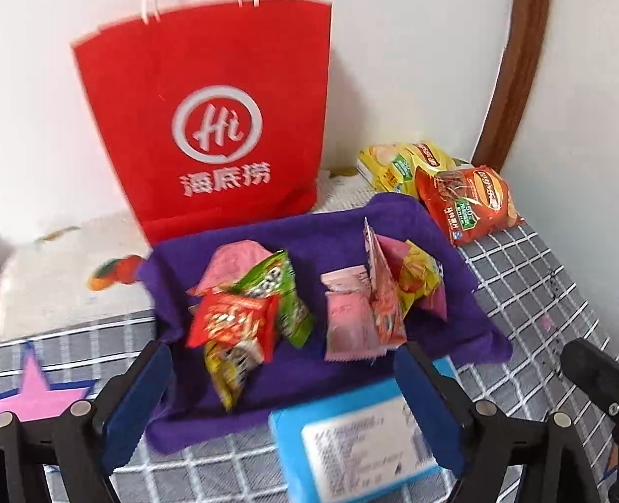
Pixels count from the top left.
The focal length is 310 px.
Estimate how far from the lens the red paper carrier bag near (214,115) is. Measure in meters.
The camera is 0.249 meters from the red paper carrier bag near (214,115).
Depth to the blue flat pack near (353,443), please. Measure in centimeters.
It's roughly 18.2 centimeters from the lens.
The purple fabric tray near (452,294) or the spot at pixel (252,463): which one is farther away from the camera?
The purple fabric tray near (452,294) is deeper.
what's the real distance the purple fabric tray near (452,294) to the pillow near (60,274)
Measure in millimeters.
499 millimeters or so.
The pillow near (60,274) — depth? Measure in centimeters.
About 31.3 centimeters from the camera.
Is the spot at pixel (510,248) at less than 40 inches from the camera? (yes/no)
yes
